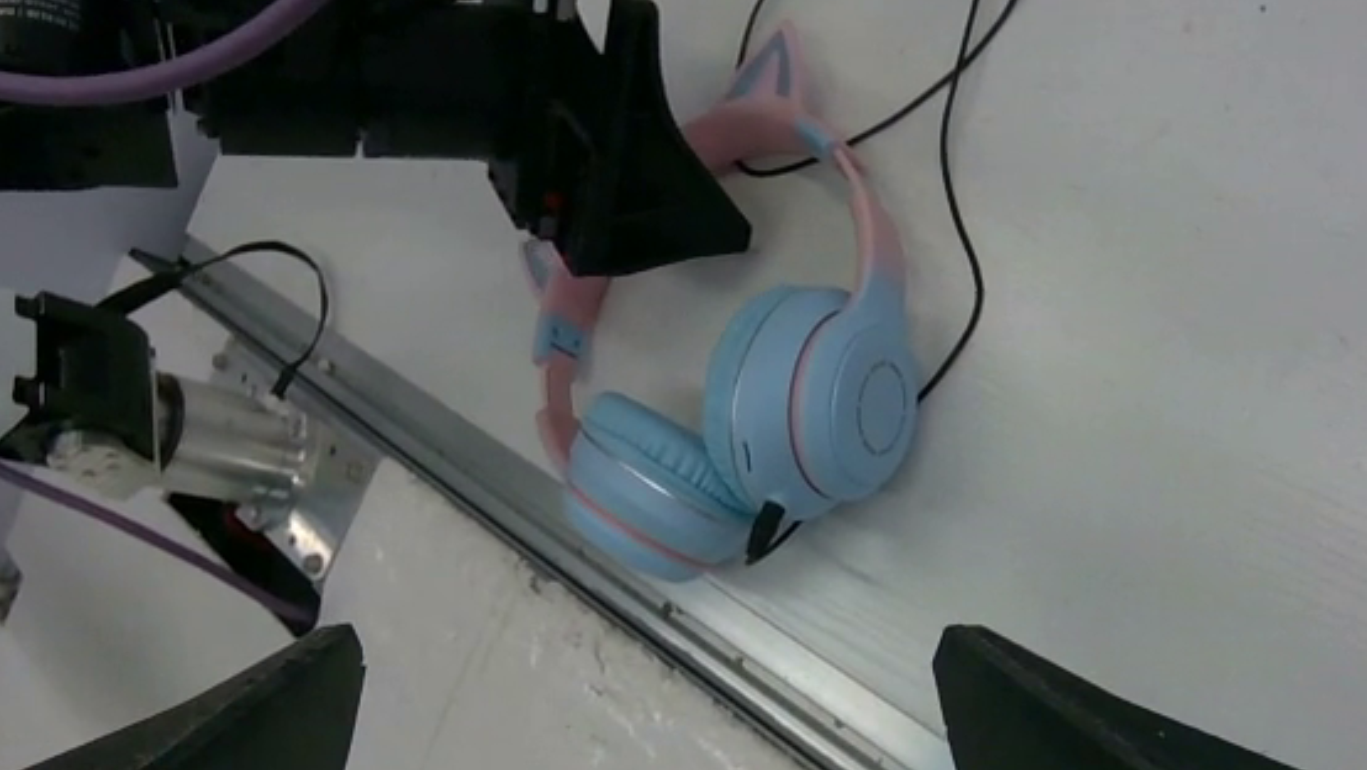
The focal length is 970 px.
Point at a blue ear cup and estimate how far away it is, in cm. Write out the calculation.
Pixel: (650, 499)
Endpoints: (570, 452), (746, 541)
Apparent span = √((746 - 570)² + (541 - 452)²) = 197 px
Actual span ≈ 7.8 cm
Distance = focal length × actual span / apparent span = 970 × 7.8 / 197 = 38.4 cm
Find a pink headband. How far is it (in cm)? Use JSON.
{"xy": [763, 117], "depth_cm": 40.9}
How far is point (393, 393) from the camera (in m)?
0.562
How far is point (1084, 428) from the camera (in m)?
0.341
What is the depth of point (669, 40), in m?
0.487
